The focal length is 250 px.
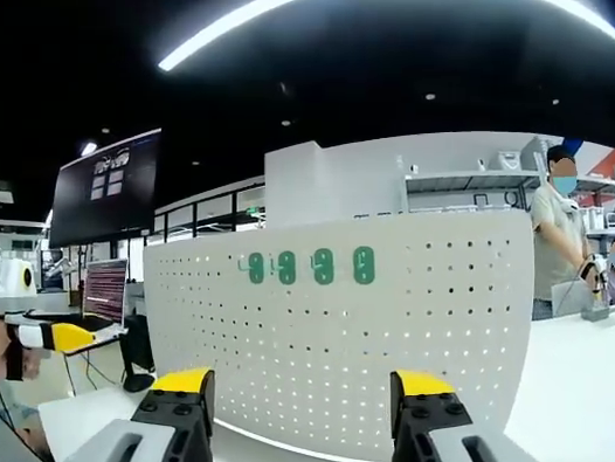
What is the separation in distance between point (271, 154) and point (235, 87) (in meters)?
1.224

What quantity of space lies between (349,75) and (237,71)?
103.4 centimetres

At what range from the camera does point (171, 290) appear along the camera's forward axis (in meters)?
0.432

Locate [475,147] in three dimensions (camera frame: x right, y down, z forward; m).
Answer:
(1.970, -1.034, 2.319)

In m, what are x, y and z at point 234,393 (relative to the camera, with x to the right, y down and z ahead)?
(-0.126, 0.280, 0.349)

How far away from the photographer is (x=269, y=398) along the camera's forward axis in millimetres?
321

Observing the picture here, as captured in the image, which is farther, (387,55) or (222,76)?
(222,76)

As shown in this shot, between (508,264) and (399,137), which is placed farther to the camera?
(399,137)

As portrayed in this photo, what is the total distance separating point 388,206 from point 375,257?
2.574 m

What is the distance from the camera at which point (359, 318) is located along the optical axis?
11.14 inches

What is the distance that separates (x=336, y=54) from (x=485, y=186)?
1999mm

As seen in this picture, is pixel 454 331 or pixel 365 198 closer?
pixel 454 331

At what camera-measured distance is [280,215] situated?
307.6 centimetres

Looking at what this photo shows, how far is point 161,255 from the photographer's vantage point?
45.3 centimetres

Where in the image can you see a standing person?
[557,250]

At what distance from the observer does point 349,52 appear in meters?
1.722

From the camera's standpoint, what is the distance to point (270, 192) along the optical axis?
124.67 inches

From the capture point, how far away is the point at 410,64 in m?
1.745
